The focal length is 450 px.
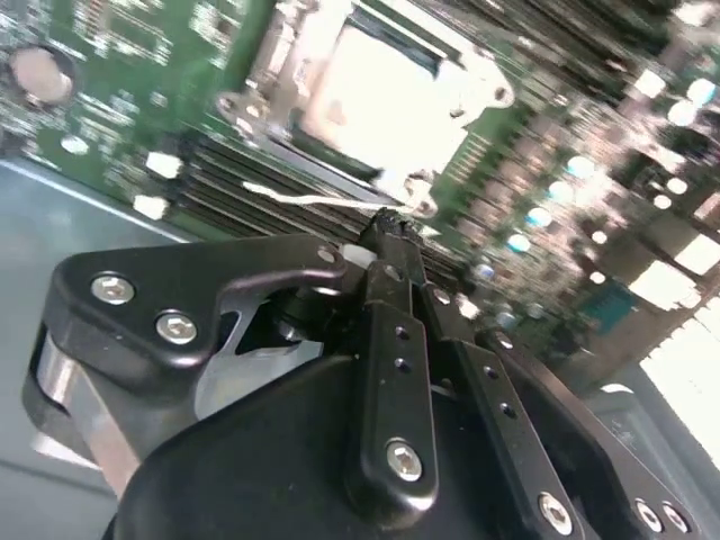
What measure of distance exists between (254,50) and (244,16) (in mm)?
12

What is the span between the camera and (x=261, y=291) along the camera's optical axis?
0.307 feet

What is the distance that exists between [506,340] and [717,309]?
126 millimetres

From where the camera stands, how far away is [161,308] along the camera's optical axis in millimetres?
72

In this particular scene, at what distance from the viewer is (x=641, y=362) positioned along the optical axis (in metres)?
0.20

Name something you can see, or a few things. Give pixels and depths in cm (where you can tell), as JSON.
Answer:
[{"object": "silvery cpu cover", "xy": [264, 68], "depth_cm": 16.7}, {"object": "thin wire locking lever", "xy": [298, 201]}]

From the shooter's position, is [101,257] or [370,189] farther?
[370,189]

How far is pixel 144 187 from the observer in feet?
0.65

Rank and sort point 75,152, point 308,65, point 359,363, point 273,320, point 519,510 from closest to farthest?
point 519,510
point 359,363
point 273,320
point 308,65
point 75,152

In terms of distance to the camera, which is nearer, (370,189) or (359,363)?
(359,363)

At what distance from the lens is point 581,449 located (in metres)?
0.09

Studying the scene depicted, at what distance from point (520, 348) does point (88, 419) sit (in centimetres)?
9.8

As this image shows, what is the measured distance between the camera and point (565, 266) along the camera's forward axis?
0.22 meters

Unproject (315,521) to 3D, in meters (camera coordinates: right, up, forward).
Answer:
(-0.005, -0.032, 0.056)

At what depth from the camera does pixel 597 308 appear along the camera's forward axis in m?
0.22

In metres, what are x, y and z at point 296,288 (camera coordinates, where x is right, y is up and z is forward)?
(-0.014, -0.005, 0.103)

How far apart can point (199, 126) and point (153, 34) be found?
36 millimetres

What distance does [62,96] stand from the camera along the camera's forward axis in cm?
17.3
